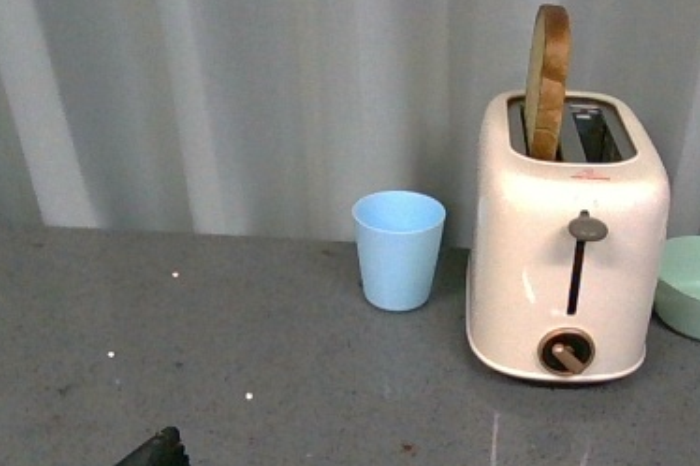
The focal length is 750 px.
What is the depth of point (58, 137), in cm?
69.7
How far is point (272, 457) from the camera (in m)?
0.490
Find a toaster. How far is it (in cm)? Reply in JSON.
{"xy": [569, 231], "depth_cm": 46.8}
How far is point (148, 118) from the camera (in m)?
0.720
